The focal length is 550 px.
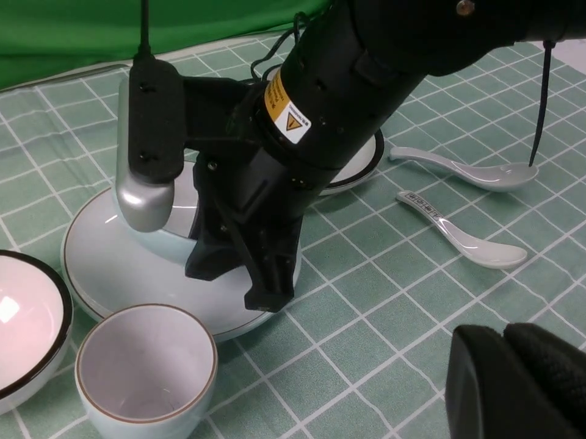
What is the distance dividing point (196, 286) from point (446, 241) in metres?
0.234

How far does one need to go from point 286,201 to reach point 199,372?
0.118 m

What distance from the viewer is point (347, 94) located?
237 mm

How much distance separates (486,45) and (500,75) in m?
0.608

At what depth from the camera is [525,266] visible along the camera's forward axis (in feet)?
1.637

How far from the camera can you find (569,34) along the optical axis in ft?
0.676

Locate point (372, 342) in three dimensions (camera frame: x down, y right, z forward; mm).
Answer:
(93, 60, 413)

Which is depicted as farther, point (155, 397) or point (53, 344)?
point (155, 397)

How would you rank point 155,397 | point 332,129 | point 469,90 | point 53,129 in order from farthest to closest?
point 469,90, point 53,129, point 155,397, point 332,129

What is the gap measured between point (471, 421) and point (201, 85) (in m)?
0.225

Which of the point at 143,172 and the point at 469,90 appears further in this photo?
the point at 469,90

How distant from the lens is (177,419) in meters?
0.278

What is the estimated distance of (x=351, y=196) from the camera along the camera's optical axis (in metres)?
0.532

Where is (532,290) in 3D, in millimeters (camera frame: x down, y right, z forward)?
(61, 206, 480)

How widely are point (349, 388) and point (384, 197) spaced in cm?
21.4

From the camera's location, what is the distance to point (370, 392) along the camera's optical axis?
383 mm

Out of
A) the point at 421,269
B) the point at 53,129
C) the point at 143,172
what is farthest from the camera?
the point at 53,129

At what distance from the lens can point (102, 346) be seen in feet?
1.002

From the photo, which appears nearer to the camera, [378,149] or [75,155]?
[75,155]

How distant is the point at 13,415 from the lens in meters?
0.332

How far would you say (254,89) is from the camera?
0.916 ft

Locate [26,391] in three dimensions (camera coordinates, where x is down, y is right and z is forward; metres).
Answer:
(0.094, -0.145, 0.299)

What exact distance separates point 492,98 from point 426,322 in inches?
15.48
